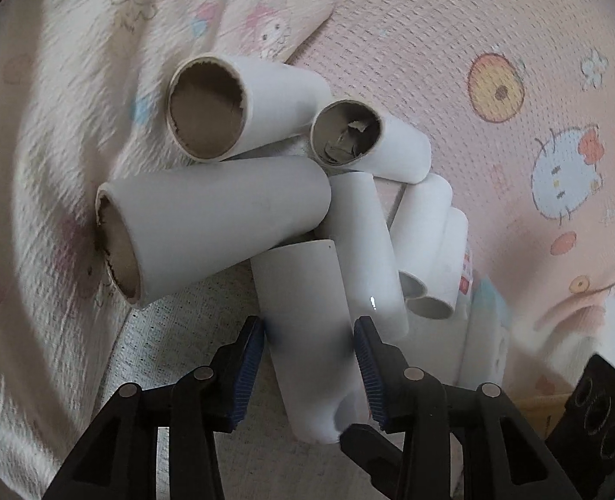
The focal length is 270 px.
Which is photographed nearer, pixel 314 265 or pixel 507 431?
pixel 507 431

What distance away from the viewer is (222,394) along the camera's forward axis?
0.070m

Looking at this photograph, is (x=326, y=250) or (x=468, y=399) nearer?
(x=468, y=399)

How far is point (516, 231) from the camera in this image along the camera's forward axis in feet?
0.936

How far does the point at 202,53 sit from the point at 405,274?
176 mm

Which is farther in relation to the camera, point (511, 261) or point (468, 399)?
point (511, 261)

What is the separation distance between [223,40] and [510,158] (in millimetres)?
275

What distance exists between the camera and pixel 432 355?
0.742 ft

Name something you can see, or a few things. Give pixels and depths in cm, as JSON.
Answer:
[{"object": "pink blanket", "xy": [449, 75], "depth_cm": 15.7}]

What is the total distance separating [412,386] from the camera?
69mm

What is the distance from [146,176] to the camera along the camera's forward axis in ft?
0.232

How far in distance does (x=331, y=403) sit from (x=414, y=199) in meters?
0.158

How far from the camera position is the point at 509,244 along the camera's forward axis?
0.992 feet

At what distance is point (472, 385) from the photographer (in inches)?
9.05

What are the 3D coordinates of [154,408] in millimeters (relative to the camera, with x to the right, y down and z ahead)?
(-48, 49, 62)

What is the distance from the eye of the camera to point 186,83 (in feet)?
0.256

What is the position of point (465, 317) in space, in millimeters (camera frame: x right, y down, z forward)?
(190, 81, 272)
